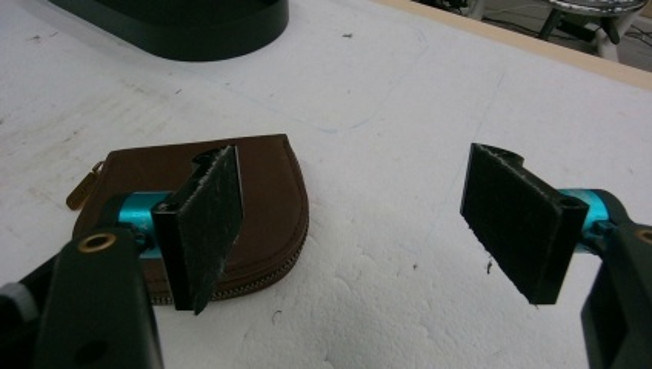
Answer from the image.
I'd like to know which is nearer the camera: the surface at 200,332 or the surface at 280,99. the surface at 200,332
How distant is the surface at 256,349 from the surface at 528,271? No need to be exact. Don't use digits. four inches
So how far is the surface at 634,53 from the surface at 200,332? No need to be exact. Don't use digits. eighty inches
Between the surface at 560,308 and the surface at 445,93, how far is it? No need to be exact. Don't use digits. seven inches
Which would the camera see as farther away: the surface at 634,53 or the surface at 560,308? the surface at 634,53
